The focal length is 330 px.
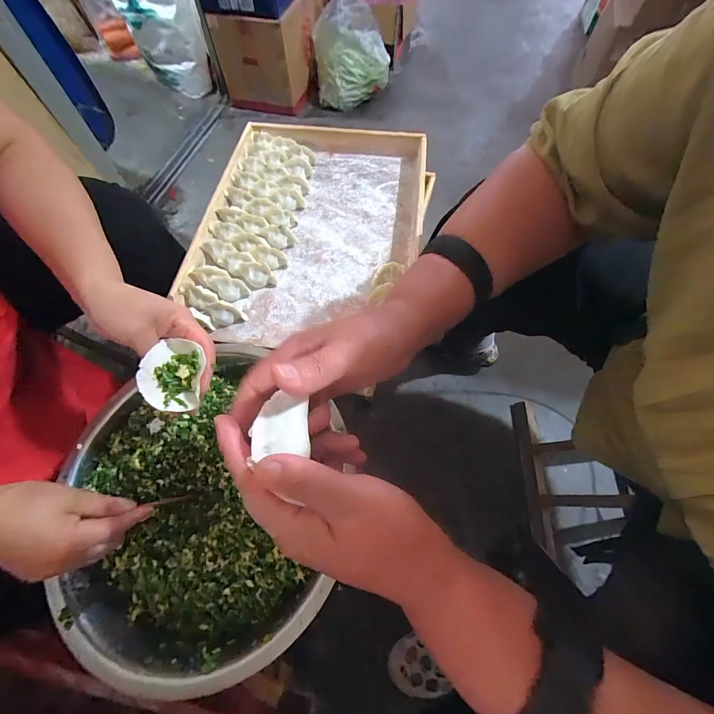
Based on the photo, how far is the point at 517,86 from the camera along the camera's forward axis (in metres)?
1.565

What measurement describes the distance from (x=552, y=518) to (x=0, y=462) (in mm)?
982

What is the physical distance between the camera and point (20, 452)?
45.2cm

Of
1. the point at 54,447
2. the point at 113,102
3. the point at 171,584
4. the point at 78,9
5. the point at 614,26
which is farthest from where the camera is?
the point at 78,9

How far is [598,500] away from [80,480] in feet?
2.760

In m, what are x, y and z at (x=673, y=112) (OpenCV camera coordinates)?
(0.183, -0.142, 0.190)

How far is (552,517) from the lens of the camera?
73.8 centimetres

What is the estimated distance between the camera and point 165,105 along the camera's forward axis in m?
1.235

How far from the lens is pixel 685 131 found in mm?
194

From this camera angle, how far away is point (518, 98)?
156.5 centimetres

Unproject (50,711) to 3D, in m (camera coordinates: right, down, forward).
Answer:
(-0.491, 0.567, 0.525)

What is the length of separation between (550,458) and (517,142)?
1.220 metres

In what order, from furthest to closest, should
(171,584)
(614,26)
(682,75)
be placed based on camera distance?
(614,26) → (171,584) → (682,75)

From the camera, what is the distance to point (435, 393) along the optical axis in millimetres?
833

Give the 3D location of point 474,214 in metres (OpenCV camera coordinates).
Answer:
(0.105, -0.127, 0.293)

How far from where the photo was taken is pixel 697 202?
198 millimetres

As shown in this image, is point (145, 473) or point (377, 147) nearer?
point (145, 473)

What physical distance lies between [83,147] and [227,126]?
463 millimetres

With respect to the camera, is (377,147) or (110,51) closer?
(377,147)

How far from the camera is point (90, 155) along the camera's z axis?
0.863 m

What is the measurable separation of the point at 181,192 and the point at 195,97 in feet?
1.614

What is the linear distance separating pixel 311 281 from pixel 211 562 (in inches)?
15.18

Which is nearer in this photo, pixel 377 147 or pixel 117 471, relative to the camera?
pixel 117 471
